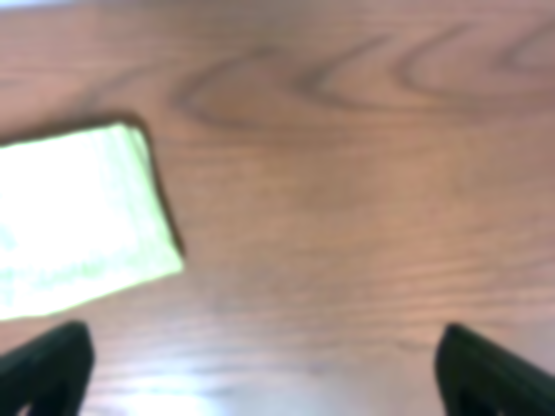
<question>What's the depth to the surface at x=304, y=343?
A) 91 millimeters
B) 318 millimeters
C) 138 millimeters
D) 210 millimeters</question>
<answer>B) 318 millimeters</answer>
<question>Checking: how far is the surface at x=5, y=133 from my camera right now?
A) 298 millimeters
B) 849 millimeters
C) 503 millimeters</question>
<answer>A) 298 millimeters</answer>
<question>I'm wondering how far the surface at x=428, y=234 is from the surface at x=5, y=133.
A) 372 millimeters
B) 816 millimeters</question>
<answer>A) 372 millimeters</answer>
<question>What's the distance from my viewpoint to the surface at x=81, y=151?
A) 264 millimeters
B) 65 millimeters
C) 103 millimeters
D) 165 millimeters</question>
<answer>A) 264 millimeters</answer>
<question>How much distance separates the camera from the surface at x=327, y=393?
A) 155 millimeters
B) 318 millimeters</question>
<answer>B) 318 millimeters</answer>
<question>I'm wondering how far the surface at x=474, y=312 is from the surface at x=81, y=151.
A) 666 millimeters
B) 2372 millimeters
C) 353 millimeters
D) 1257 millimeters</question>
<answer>C) 353 millimeters</answer>
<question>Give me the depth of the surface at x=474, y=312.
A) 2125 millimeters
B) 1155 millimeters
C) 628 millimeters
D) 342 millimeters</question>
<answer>D) 342 millimeters</answer>
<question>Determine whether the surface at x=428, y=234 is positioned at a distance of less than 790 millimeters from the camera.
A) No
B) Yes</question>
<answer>B) Yes</answer>
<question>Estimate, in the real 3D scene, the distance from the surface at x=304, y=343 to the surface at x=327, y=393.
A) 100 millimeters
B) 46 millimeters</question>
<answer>B) 46 millimeters</answer>
